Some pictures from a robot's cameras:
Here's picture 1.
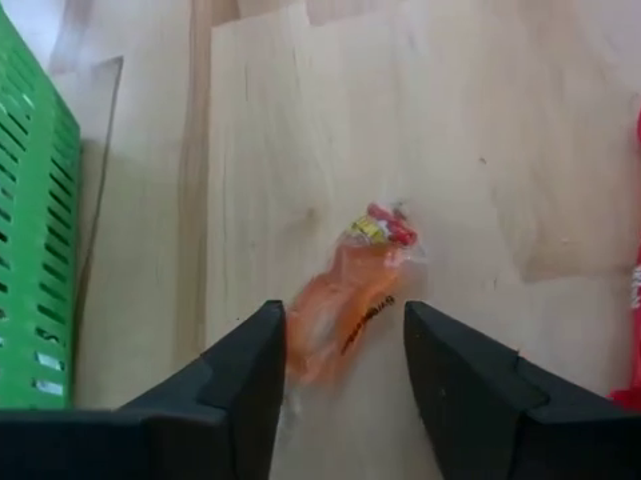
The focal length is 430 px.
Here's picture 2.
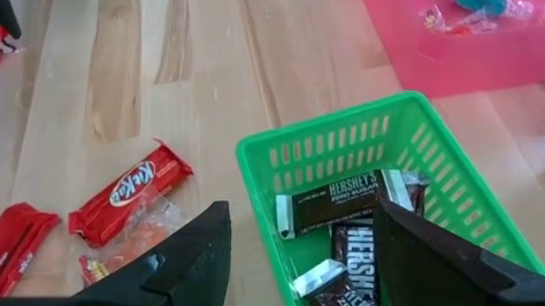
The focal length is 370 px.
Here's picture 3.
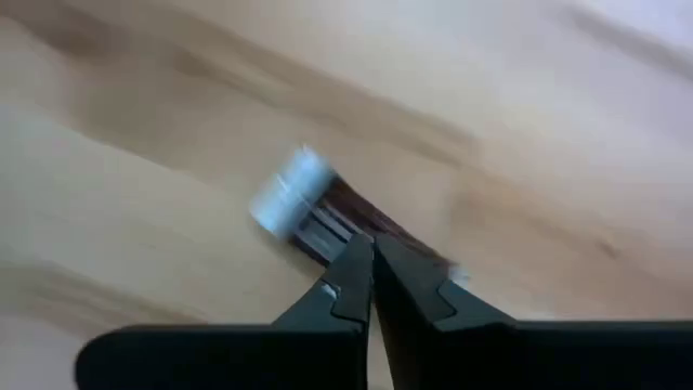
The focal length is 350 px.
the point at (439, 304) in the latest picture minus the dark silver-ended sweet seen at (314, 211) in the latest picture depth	-6.5 cm
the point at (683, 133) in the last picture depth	15.1 cm
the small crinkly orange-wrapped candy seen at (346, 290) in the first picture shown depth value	11.6 cm
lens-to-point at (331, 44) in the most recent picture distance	14.3 cm
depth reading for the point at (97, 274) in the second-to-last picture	20.6 cm
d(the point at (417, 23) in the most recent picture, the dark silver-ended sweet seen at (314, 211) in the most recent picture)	9.1 cm
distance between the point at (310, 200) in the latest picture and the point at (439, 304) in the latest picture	7.4 cm
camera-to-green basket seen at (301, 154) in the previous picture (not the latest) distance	22.0 cm
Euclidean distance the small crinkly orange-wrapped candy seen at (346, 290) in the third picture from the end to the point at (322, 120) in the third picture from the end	6.6 cm
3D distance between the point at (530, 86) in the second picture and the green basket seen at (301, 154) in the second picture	20.1 cm
